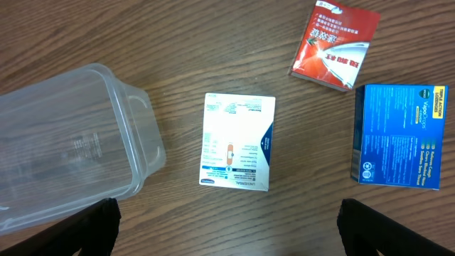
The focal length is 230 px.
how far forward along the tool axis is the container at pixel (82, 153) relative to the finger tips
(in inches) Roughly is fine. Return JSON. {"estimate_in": 8}
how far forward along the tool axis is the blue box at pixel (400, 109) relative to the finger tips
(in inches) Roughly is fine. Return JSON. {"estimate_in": 6}
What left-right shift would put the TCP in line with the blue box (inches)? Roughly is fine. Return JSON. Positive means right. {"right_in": 7}
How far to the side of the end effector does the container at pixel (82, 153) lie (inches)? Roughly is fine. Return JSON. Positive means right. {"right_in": -8}
